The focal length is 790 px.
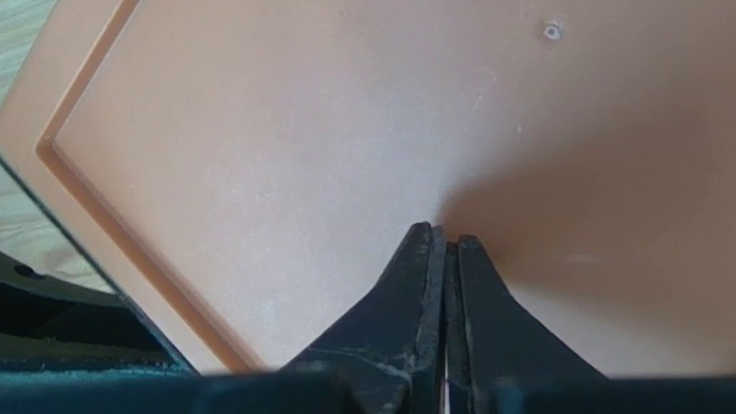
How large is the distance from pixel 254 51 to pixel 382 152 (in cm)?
3.3

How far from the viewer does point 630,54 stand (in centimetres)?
12.7

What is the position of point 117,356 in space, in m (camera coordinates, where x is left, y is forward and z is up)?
(0.061, 0.208, -0.037)

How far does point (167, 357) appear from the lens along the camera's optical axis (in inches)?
8.46

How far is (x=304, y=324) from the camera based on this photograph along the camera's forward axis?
0.18m

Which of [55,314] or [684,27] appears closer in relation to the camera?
[684,27]

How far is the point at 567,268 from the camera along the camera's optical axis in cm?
14.5

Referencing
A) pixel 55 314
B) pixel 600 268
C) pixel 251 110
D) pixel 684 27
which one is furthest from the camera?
pixel 55 314

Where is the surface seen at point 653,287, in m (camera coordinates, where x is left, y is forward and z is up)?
(-0.052, 0.138, -0.015)

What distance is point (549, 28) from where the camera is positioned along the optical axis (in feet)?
0.43

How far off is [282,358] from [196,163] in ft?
0.16

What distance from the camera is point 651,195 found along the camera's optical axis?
133mm

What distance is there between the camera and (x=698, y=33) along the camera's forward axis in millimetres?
120

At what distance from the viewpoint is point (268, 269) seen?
17.7 cm

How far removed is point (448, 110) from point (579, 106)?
25mm

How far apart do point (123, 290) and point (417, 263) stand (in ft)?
0.32

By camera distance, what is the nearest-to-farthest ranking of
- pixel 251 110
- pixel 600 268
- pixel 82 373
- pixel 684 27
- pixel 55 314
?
pixel 684 27 < pixel 600 268 < pixel 251 110 < pixel 82 373 < pixel 55 314

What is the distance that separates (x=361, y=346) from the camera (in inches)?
3.58

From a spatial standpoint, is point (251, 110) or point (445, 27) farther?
point (251, 110)

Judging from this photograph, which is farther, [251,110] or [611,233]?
[251,110]

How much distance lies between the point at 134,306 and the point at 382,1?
9.8cm

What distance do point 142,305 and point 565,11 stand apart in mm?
121

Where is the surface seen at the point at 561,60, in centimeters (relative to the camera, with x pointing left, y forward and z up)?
(-3.4, 13.3, 2.6)
